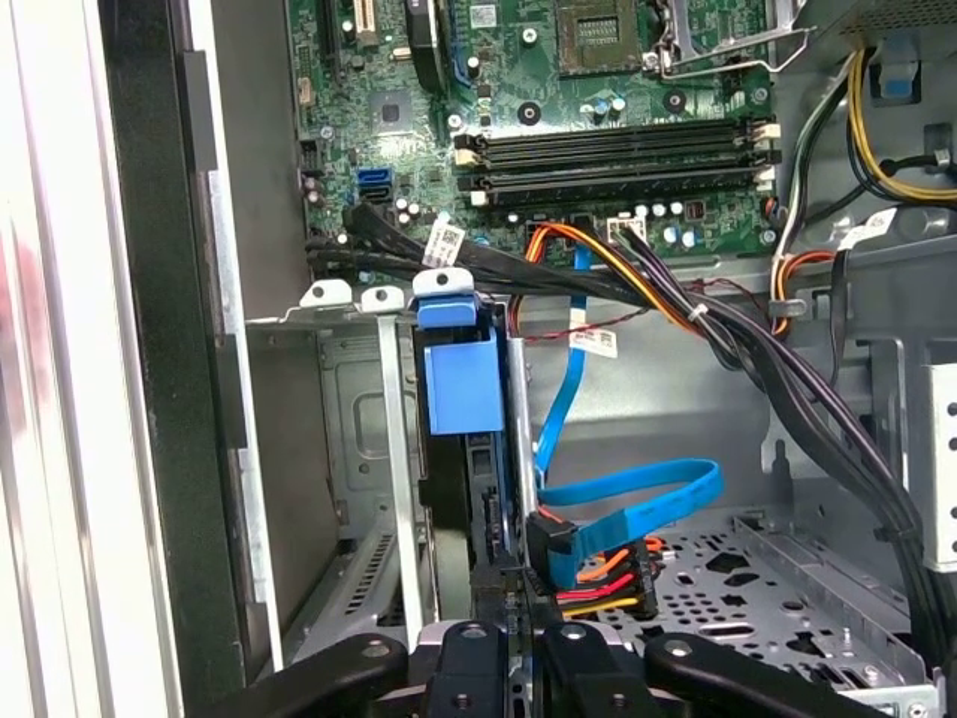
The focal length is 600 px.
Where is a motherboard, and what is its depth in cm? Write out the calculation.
Pixel: (494, 118)
Endpoints: (298, 129), (775, 129)
Size in pixels = 775 − 298 = 477 px
Physical size ≈ 23.9 cm
Depth = focal length × physical size ÷ size in pixels = 600 × 23.9 ÷ 477 = 30.1 cm
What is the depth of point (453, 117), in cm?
30.4
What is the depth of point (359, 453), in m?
0.330
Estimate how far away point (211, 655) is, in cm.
16.3
